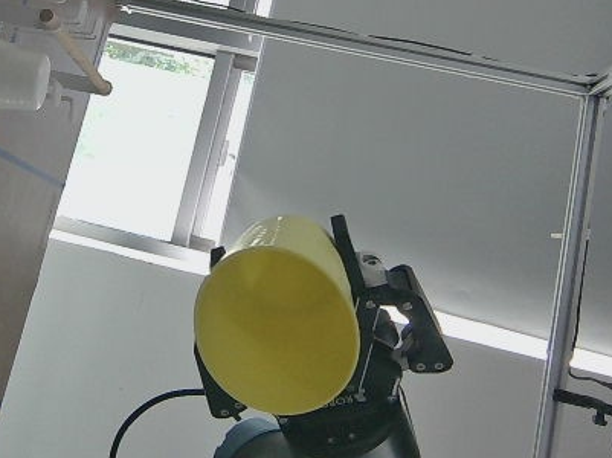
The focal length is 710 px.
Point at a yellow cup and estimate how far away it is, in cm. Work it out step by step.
Location: (277, 338)
Opposite edges: (196, 335), (351, 301)
Apparent size = √((351 - 196)² + (335 - 301)²) = 159 px
Real size ≈ 8.7 cm
Distance = focal length · real size / apparent size = 710 · 8.7 / 159 = 38.8 cm
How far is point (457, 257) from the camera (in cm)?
241.2
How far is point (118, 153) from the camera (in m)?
2.821
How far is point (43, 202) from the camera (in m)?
1.245
